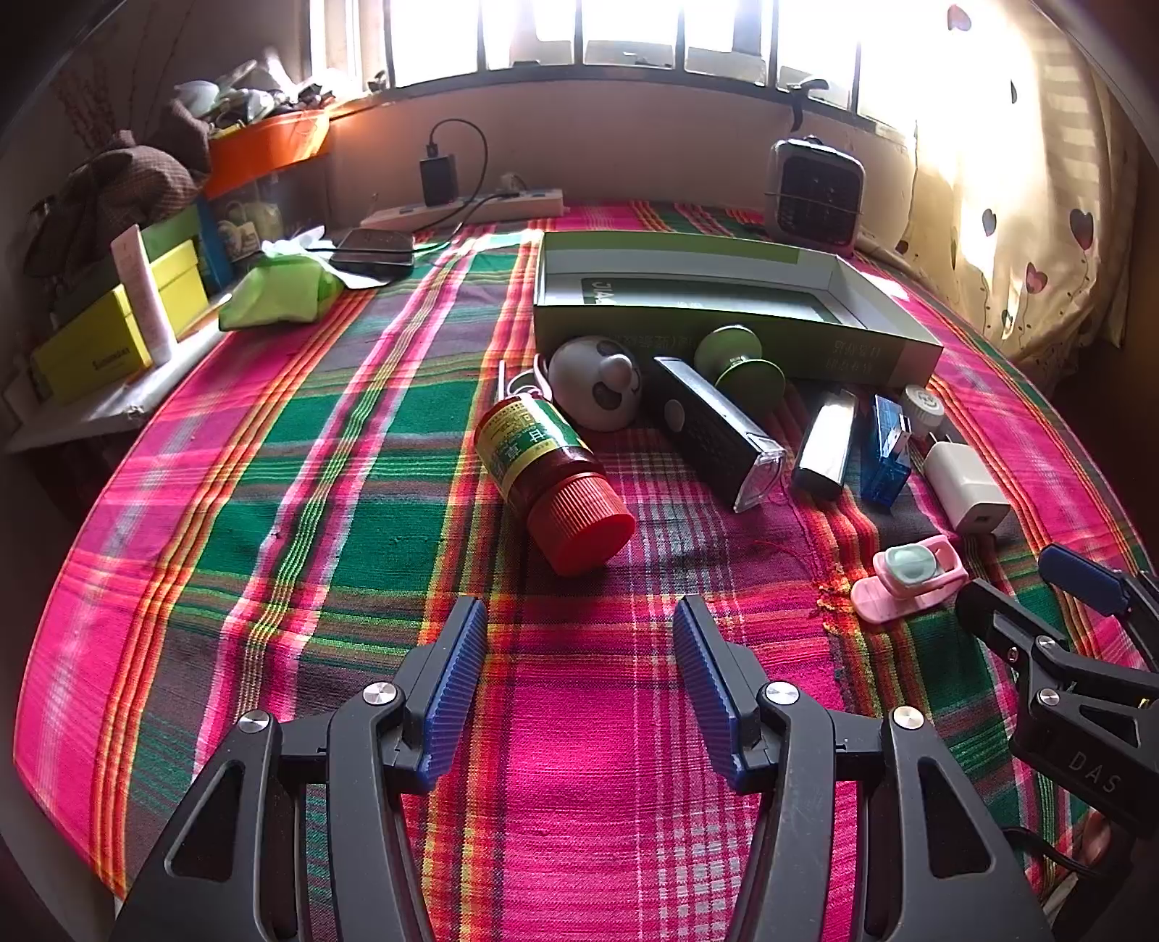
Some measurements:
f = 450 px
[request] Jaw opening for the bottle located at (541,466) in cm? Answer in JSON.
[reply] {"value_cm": 2.9}
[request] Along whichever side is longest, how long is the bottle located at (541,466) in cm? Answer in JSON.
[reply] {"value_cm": 6.1}
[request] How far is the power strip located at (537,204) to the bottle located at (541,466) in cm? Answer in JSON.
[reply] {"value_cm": 46.1}
